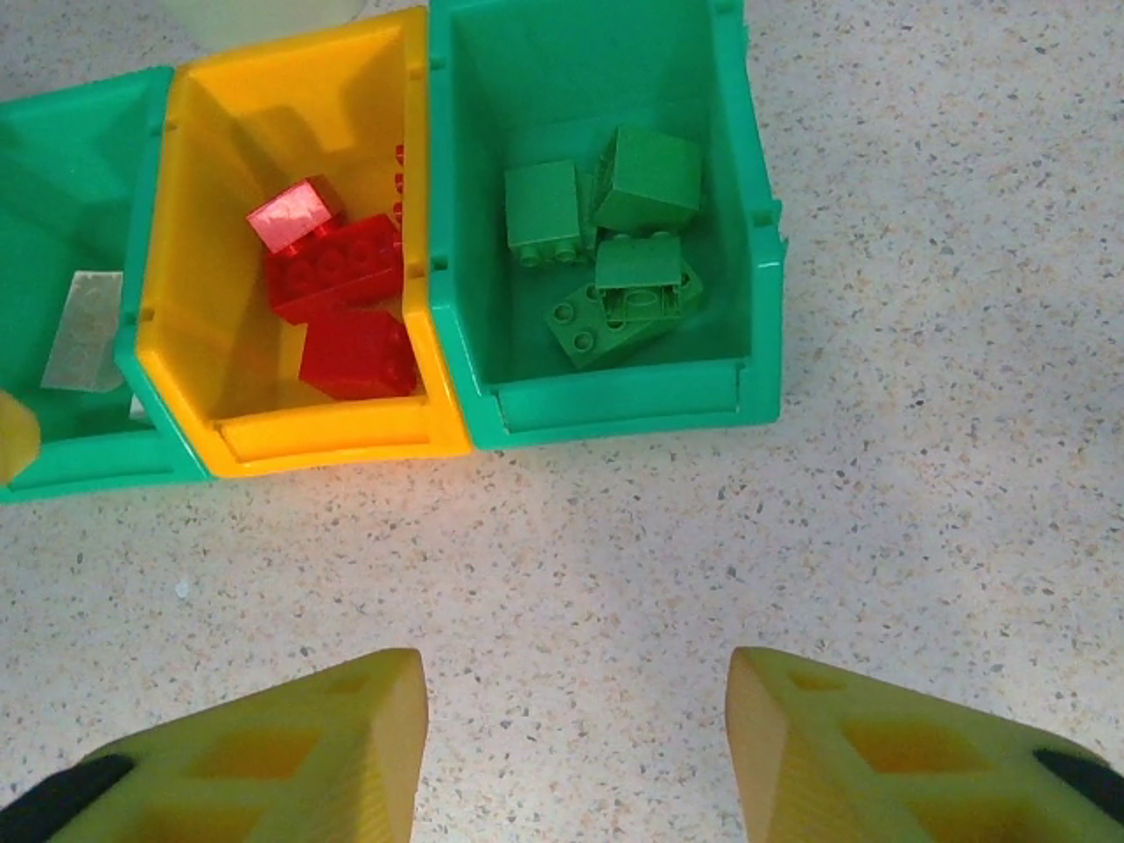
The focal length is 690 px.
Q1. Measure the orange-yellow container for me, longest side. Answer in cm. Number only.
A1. 18.3

